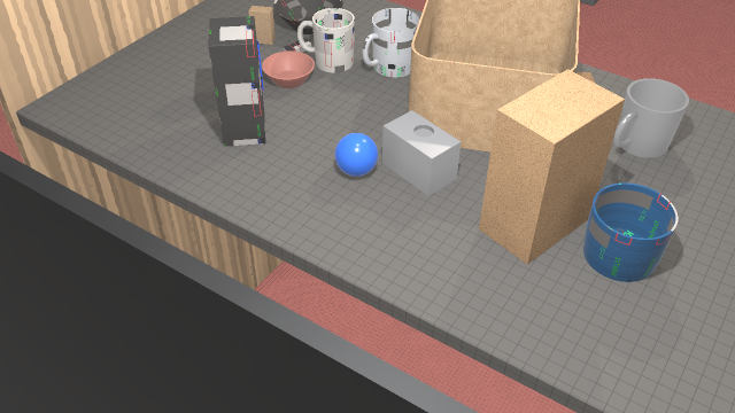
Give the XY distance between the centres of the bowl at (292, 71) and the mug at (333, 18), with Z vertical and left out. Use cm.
~10 cm
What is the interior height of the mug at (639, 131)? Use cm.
~9 cm
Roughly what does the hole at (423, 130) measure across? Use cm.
~3 cm
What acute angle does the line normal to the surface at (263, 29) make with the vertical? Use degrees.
~90 degrees
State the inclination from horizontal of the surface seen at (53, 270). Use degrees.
~90 degrees
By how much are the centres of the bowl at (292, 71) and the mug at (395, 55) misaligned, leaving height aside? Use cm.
~20 cm
